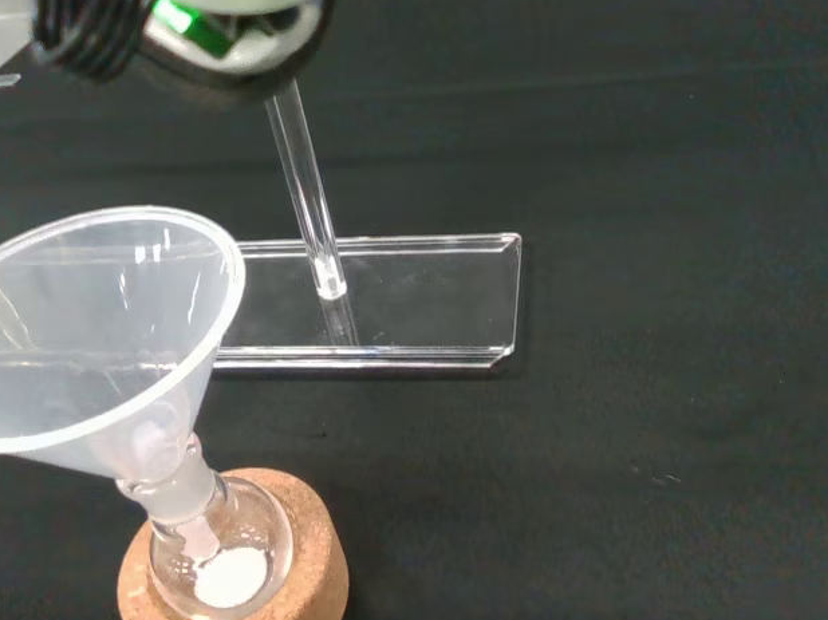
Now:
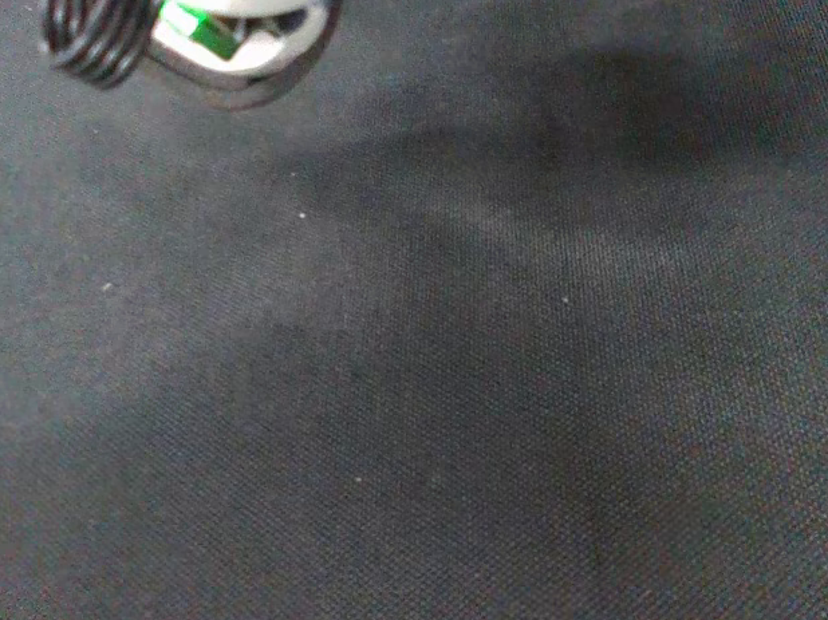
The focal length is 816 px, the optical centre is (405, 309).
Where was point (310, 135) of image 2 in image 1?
[773, 340]
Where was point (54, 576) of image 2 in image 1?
[721, 499]
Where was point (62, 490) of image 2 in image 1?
[709, 469]
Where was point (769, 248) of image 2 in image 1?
out of view
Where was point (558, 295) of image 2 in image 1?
out of view
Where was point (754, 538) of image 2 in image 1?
out of view
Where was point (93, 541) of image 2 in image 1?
[734, 488]
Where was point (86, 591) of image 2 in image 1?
[740, 505]
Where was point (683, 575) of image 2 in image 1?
out of view
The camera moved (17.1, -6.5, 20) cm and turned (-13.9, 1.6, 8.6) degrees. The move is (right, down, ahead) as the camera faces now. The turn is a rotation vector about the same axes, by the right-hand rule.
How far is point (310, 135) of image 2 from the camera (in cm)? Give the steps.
Match in image 1: (773, 340)
Lens distortion: small
Corrected for the turn = (773, 340) rotated by (13.9, -1.6, -8.6) degrees = (741, 86)
Shift in x = 741 - 310 = 431 px
Pixels from centre = 741 - 405 = 336 px
Depth = (focal length * move right - pixels from centre * move ahead) / shift = (816 * 17.1 - 336 * 20) / 431 = (13953.6 - 6720) / 431 = 7233.6 / 431 = 16.8 cm
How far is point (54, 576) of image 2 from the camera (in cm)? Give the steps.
Match in image 1: (721, 499)
Lens distortion: small
Corrected for the turn = (721, 499) rotated by (13.9, -1.6, -8.6) degrees = (699, 252)
Shift in x = 699 - 54 = 645 px
Pixels from centre = 699 - 405 = 294 px
Depth = (focal length * move right - pixels from centre * move ahead) / shift = (816 * 17.1 - 294 * 20) / 645 = (13953.6 - 5880) / 645 = 8073.6 / 645 = 12.5 cm
